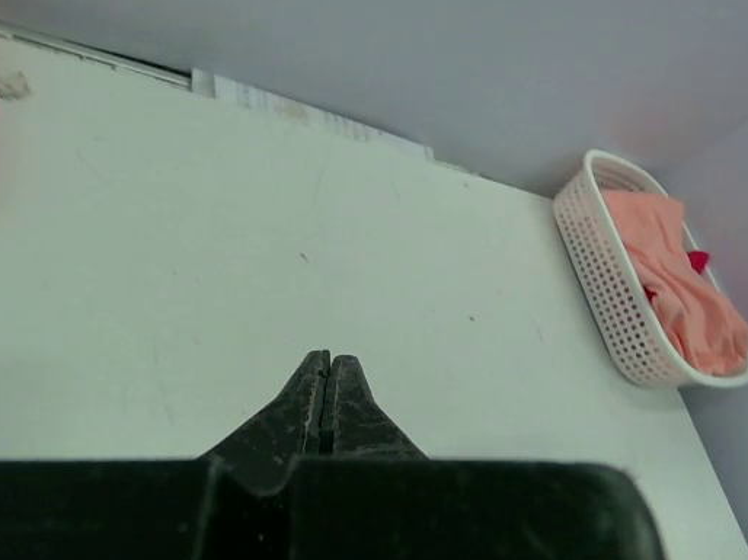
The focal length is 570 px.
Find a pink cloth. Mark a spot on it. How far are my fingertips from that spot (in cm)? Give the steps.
Where the fingertips would meet: pixel (333, 368), depth ≈ 14.9 cm
Pink cloth: pixel (703, 326), depth ≈ 74.2 cm
Ahead = object depth - fingertip depth = 74.2 - 14.9 = 59.3 cm
Right of the fingertips ≈ 46.3 cm
Down from the fingertips ≈ 1.3 cm
Straight-line distance = sqrt(ahead^2 + right^2 + down^2) = sqrt(59.3^2 + 46.3^2 + 1.3^2) = 75.2 cm
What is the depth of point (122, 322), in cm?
40.6
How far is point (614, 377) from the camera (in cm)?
72.9
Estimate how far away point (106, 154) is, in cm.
46.1
